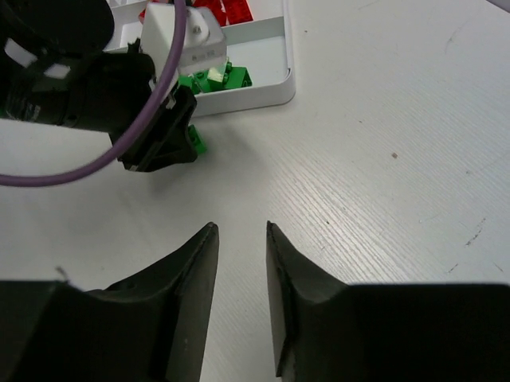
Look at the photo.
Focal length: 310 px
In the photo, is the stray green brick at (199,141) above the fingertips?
yes
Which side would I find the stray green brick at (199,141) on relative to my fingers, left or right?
left
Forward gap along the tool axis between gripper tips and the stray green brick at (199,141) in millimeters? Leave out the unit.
209
